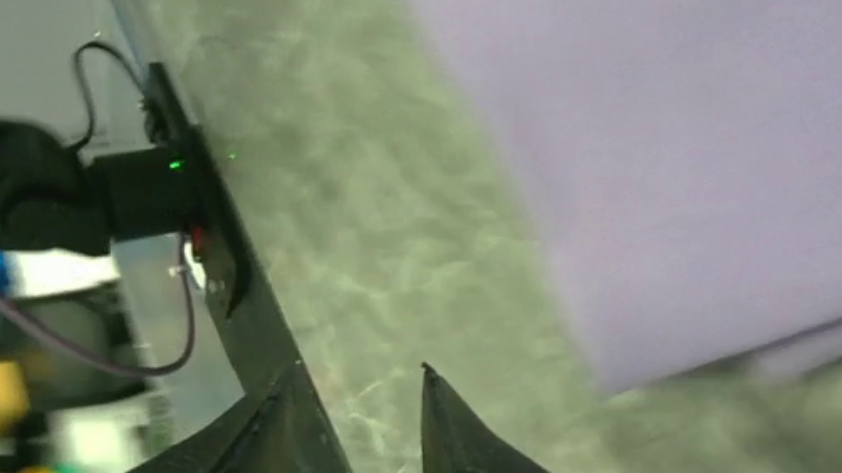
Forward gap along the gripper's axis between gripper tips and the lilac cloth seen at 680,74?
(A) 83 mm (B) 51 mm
(B)

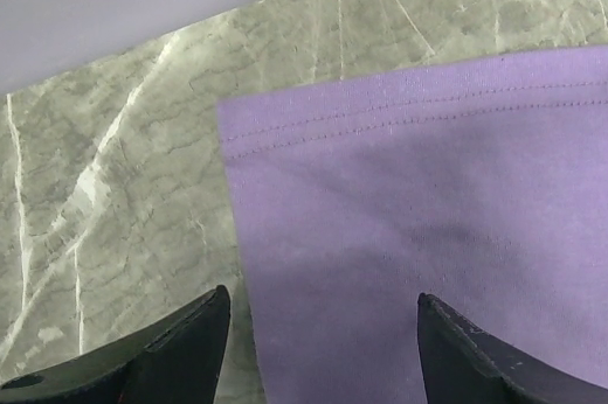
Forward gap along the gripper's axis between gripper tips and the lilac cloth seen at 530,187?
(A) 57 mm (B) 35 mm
(B)

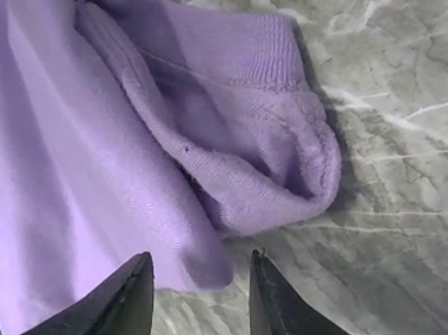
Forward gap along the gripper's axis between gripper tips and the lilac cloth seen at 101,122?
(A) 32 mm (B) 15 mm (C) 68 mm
(A)

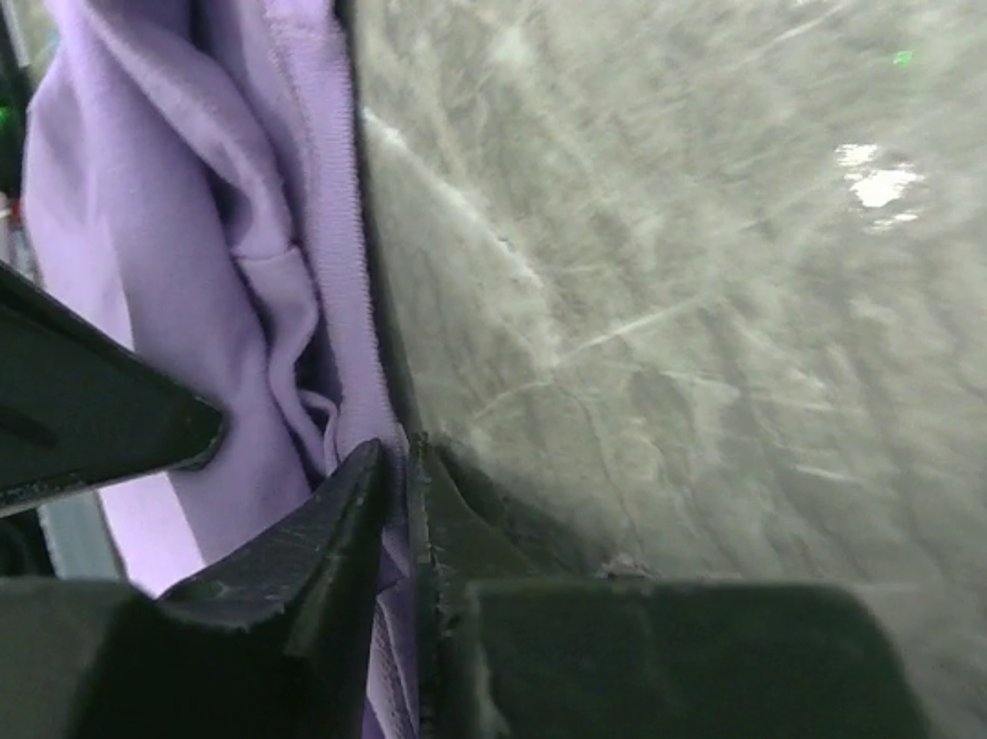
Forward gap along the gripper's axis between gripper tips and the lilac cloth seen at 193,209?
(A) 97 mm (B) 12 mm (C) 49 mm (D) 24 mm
(C)

